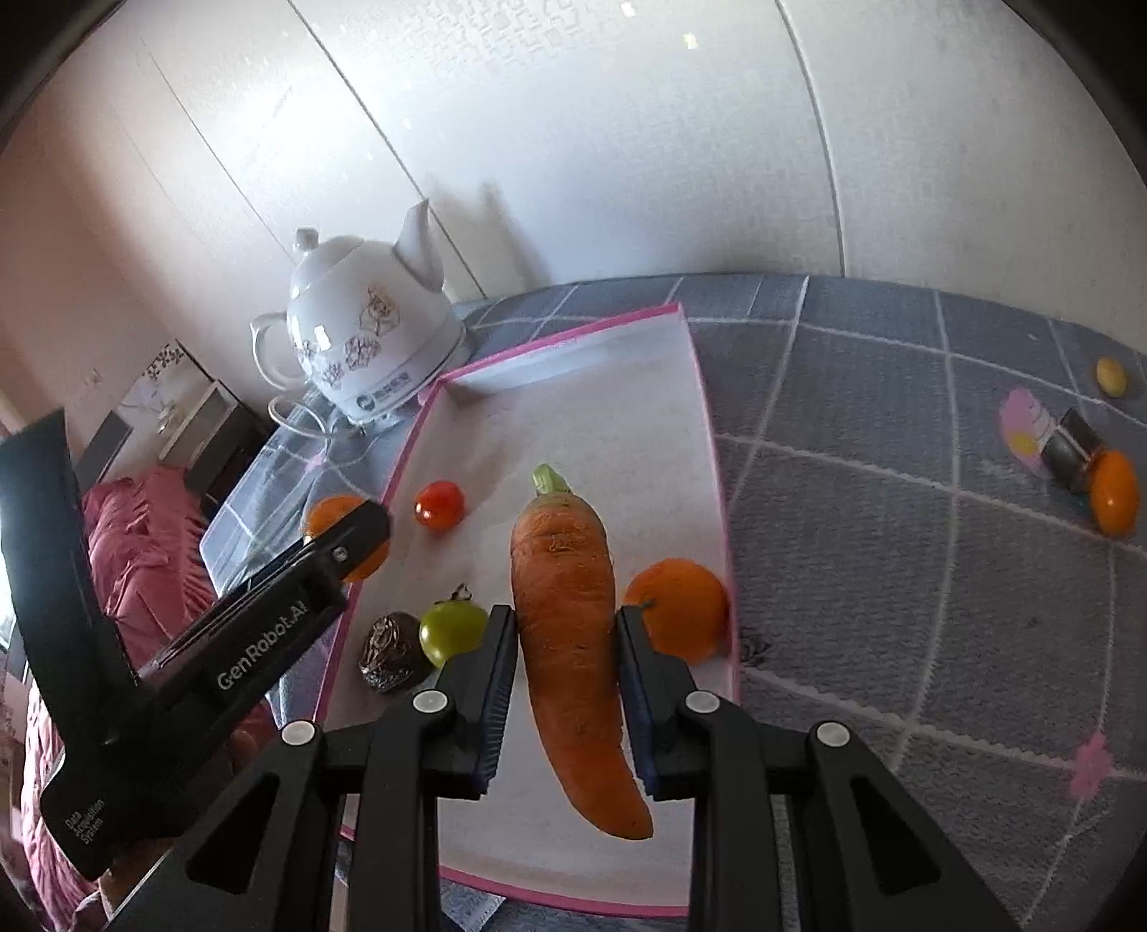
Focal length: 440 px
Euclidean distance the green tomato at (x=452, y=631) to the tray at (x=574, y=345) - 203 millimetres.
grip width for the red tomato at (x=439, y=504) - 32 millimetres.
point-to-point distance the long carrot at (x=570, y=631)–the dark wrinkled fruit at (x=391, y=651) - 125 millimetres.
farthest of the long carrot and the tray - The tray.
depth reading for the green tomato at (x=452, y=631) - 178 millimetres.
